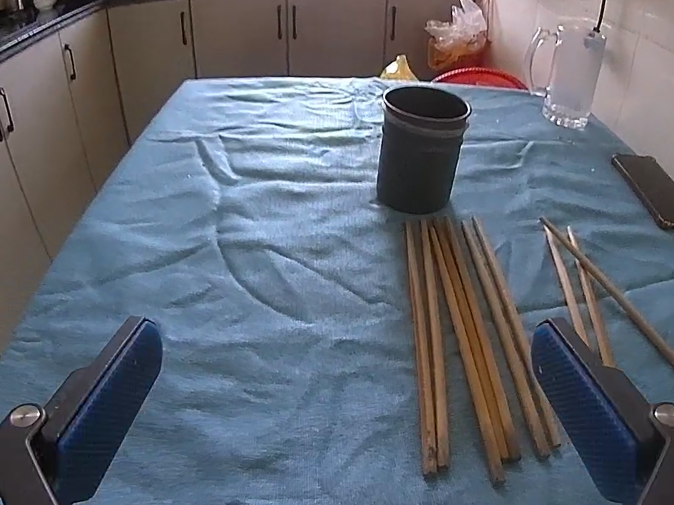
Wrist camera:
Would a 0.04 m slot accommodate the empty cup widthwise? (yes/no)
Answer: no
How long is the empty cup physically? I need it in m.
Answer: 0.127 m
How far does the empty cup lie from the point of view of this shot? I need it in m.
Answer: 0.382 m
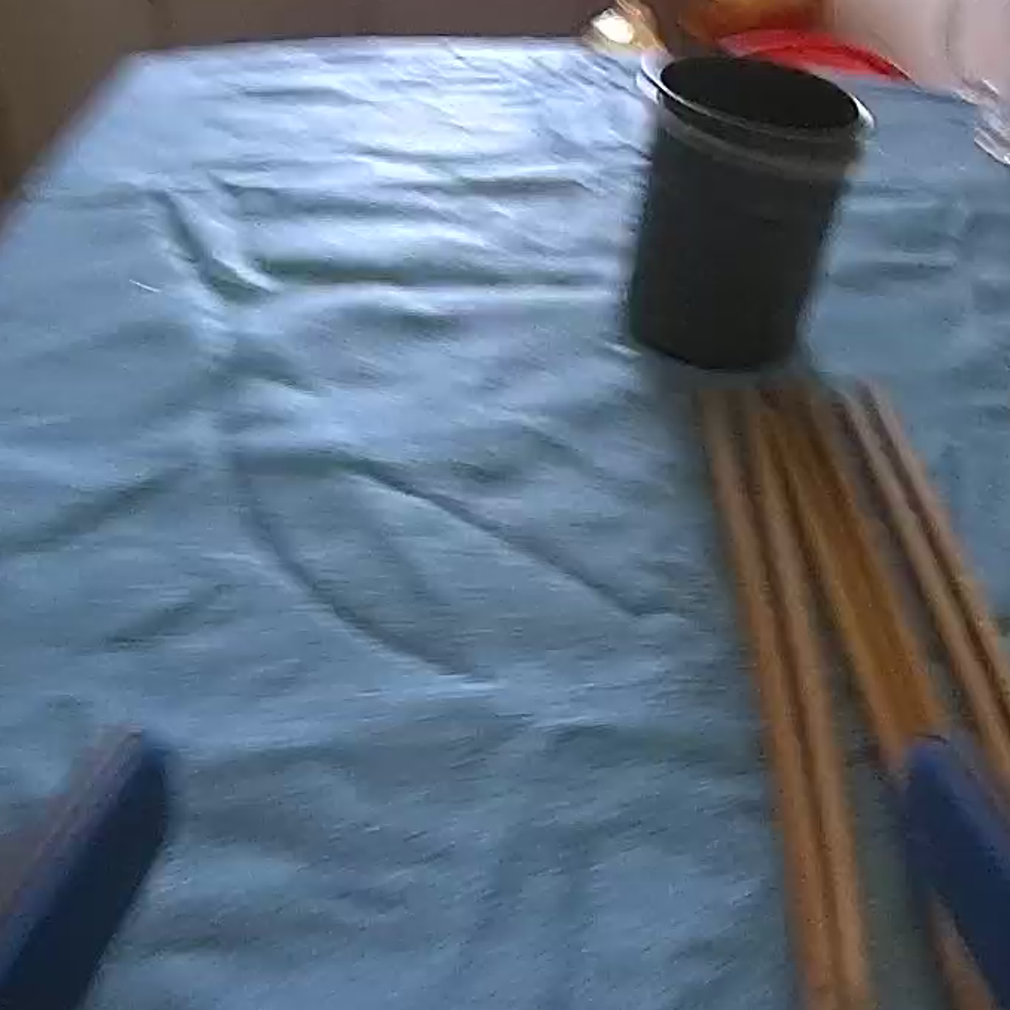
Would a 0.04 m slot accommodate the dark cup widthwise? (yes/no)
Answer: no
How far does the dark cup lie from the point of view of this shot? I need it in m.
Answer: 0.296 m
